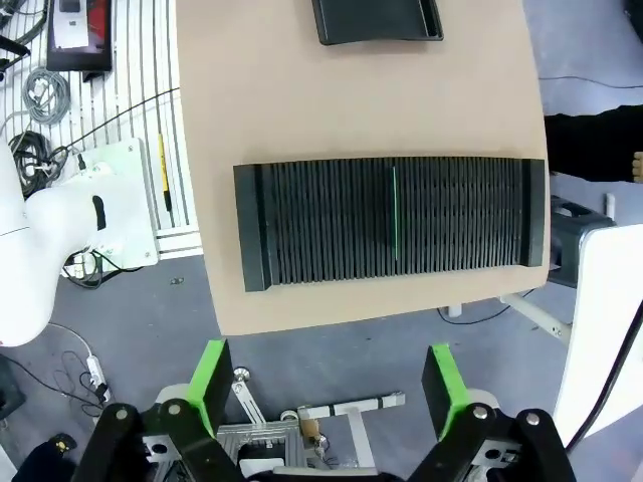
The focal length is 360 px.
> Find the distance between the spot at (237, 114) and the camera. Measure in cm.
Approximately 49.2 centimetres.
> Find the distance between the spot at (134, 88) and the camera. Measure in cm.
Approximately 58.3 centimetres.
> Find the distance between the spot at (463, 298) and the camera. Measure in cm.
Approximately 57.7 centimetres.
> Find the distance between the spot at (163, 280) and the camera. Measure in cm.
Approximately 147.1 centimetres.
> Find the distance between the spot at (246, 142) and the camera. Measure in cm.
Approximately 50.2 centimetres.
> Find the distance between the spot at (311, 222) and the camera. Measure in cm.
Approximately 51.0 centimetres.
